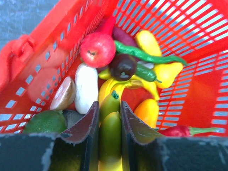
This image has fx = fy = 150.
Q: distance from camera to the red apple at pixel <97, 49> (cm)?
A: 31.4
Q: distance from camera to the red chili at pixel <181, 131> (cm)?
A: 27.4
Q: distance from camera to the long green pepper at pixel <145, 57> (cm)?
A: 39.8
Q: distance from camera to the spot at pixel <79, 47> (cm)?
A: 34.2
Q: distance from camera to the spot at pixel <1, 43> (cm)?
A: 34.3
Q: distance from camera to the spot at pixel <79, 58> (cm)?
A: 37.8
